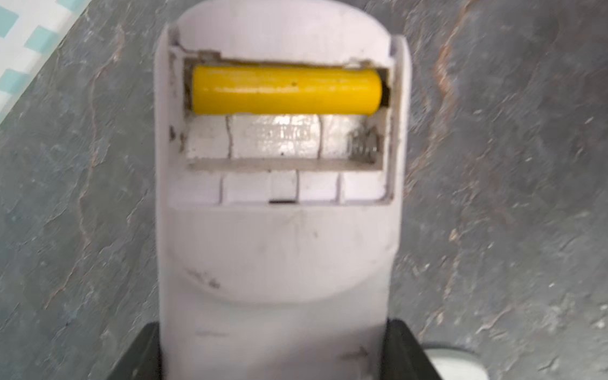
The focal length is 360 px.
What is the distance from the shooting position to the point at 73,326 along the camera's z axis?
325 millimetres

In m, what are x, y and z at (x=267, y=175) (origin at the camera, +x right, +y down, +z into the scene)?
(-0.008, -0.003, 0.079)

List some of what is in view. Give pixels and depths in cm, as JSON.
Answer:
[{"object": "remote", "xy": [279, 275], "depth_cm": 8.2}]

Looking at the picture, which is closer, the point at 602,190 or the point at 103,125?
the point at 602,190

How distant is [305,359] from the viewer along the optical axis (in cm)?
9.1

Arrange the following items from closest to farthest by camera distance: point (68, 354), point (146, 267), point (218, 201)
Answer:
point (218, 201) → point (146, 267) → point (68, 354)

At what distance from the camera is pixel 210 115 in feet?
0.248

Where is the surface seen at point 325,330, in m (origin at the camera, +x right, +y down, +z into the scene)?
(0.005, 0.030, 0.090)

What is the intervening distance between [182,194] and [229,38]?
32 mm

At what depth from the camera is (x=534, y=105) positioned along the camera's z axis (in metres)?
0.227

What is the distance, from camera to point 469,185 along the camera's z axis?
0.237 m

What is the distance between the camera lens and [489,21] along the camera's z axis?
23.4 cm

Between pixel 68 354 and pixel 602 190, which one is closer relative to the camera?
pixel 602 190

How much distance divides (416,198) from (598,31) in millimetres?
138

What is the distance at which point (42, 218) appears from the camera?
0.340 meters

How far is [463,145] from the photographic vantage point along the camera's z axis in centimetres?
23.8

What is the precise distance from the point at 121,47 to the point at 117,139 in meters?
0.084

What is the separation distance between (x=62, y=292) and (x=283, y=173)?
345mm
